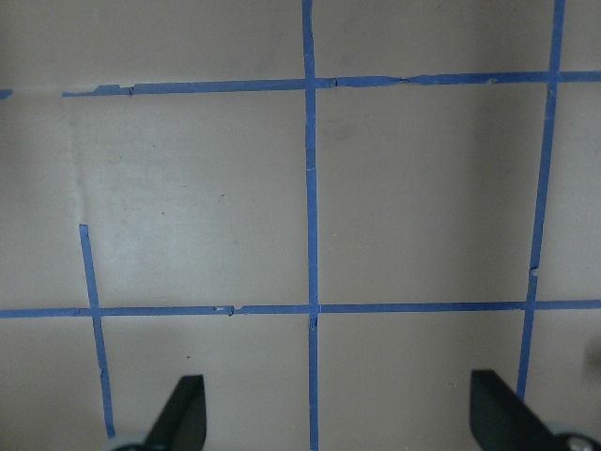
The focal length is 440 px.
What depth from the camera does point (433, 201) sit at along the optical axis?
0.46m

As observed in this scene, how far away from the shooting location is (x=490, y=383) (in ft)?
0.44

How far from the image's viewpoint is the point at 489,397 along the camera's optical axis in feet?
0.42

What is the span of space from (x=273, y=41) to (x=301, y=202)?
0.531ft

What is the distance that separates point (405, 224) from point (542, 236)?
148 millimetres

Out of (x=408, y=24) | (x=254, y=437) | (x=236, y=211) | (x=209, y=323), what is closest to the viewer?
(x=408, y=24)

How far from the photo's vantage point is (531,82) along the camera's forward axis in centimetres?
43.0

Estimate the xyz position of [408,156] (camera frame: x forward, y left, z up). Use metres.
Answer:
(0.451, -0.110, 0.073)

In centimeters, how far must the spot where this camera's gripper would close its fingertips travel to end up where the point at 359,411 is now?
40.5

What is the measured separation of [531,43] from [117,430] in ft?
2.08

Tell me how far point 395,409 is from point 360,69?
1.281ft

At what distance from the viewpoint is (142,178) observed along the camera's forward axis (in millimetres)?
462

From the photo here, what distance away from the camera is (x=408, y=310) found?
0.49m

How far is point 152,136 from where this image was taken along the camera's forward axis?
45.1 cm

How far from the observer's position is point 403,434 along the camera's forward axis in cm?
53.3

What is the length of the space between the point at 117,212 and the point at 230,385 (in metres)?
0.24

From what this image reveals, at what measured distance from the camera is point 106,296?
0.49 metres

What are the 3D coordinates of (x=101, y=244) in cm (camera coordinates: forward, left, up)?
(48.1, 22.0, -1.9)

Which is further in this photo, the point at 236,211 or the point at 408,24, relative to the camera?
the point at 236,211

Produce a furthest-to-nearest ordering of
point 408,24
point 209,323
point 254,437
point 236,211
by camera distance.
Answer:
point 254,437 > point 209,323 > point 236,211 > point 408,24

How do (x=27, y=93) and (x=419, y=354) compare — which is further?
(x=419, y=354)

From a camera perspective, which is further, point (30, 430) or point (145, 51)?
point (30, 430)

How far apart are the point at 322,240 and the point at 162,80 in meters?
0.23

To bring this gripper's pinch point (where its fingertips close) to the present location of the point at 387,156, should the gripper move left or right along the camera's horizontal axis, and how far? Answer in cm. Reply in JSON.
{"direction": "right", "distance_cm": 7.6}

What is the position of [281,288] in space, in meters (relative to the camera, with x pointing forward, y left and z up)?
(0.489, 0.023, -0.069)

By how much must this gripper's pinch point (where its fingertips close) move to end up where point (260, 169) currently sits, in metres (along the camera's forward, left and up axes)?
(0.297, 0.055, 0.118)

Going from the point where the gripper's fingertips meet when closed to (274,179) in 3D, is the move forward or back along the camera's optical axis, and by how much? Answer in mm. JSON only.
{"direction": "forward", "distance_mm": 299}
